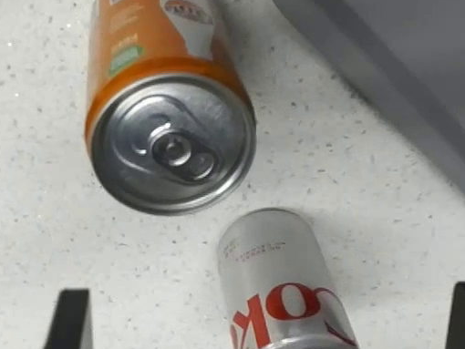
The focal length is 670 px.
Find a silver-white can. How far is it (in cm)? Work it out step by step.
Location: (295, 345)
Edge pixels: (230, 338), (338, 297)
Size in the image = sqrt((338 - 230)^2 + (338 - 297)^2) = 116 px
Real size: about 5.4 cm
Depth = focal length * real size / size in the image = 670 * 5.4 / 116 = 31.2 cm
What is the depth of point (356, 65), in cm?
29.4
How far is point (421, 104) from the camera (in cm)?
31.4
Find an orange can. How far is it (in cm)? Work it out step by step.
Location: (170, 133)
Edge pixels: (86, 114), (232, 64)
Size in the image = sqrt((232 - 86)^2 + (114 - 64)^2) = 154 px
Real size: about 4.9 cm
Depth = focal length * real size / size in the image = 670 * 4.9 / 154 = 21.3 cm
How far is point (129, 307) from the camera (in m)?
0.409
